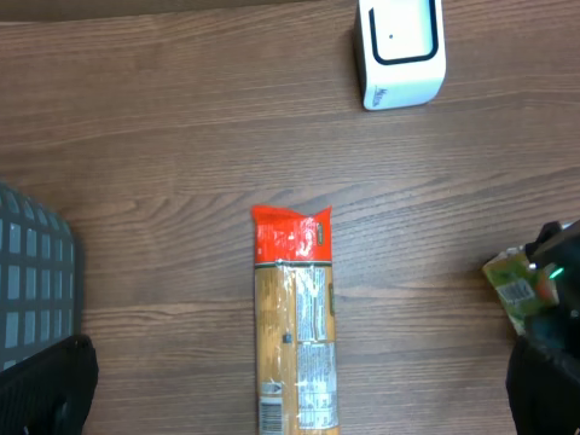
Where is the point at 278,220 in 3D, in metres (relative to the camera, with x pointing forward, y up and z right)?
(0.441, -0.003, -0.013)

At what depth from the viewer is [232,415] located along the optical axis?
0.421 m

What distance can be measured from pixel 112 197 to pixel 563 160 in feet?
1.798

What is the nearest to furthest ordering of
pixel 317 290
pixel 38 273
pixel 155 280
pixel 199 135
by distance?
pixel 38 273, pixel 317 290, pixel 155 280, pixel 199 135

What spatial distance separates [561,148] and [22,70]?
2.267 ft

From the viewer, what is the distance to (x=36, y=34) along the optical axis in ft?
1.716

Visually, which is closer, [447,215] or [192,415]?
[192,415]

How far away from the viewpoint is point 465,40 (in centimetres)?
50.4

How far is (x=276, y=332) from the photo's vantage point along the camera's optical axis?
403 mm

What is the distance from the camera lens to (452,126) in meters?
0.481

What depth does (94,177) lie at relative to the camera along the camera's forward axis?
1.575 feet

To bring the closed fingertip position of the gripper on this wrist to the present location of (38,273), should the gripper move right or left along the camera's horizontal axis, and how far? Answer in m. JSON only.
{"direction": "left", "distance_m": 0.225}

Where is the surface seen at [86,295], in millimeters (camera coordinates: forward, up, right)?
(451, -89, -234)

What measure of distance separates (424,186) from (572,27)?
301 mm

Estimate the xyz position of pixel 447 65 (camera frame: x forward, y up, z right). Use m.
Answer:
(0.498, 0.195, 0.202)

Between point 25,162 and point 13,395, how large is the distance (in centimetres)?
50.9

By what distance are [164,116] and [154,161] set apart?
60mm

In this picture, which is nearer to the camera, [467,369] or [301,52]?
[467,369]

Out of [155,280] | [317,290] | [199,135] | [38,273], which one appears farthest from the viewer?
[199,135]

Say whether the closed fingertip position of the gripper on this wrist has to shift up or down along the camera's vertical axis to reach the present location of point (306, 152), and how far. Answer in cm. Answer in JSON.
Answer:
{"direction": "up", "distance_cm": 11.3}

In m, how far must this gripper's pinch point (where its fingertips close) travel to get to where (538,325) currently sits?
0.305

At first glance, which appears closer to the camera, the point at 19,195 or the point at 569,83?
the point at 19,195

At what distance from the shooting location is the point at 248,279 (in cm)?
45.0

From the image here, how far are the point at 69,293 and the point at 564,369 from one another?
0.445 m

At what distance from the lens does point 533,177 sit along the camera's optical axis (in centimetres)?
46.5

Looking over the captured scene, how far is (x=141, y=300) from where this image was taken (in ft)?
1.471

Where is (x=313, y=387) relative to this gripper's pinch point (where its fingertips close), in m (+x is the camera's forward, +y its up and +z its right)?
(0.294, -0.135, 0.023)
